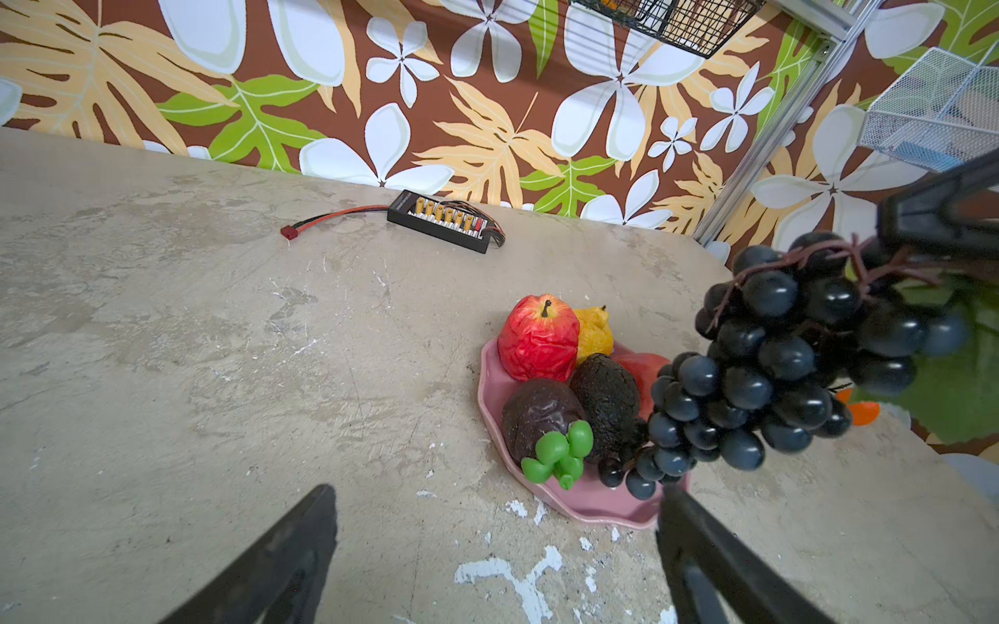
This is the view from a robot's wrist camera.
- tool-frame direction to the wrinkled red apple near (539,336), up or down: down
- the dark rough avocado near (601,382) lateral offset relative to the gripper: 3.2 inches right
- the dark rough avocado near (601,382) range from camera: 10.7 inches
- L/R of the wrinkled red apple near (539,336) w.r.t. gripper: right
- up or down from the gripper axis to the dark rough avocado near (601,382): down
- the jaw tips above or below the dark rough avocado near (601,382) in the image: below
